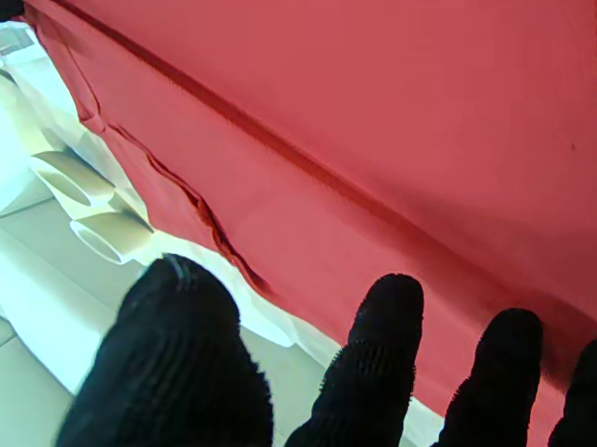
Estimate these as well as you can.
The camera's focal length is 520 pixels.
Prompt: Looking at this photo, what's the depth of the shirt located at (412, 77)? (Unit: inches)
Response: 6.0 inches

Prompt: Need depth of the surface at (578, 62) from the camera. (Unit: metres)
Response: 0.106 metres

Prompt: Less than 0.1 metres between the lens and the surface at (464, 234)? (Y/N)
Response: N

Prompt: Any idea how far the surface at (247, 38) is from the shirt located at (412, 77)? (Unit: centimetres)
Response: 8.7 centimetres

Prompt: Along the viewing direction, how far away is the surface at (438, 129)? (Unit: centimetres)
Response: 15.4 centimetres

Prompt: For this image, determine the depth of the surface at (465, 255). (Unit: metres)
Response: 0.178 metres

